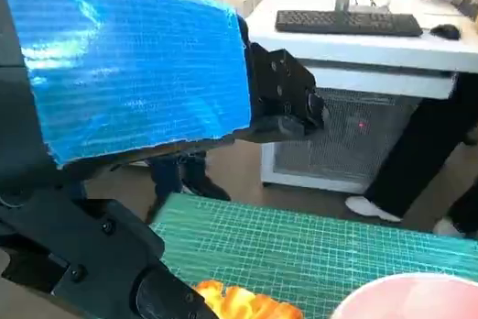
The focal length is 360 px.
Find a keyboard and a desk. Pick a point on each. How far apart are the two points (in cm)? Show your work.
Keyboard: pixel (351, 23), depth ≈ 104.1 cm
Desk: pixel (392, 41), depth ≈ 97.8 cm
Gap across the image ≈ 12.5 cm
Depth gap = 104.1 - 97.8 = 6.3 cm
Straight-line distance = sqrt(gap across the image^2 + depth gap^2) = sqrt(12.5^2 + 6.3^2) = 14.0 cm
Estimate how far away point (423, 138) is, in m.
1.196
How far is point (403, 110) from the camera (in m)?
1.333
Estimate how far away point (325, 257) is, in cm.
44.3
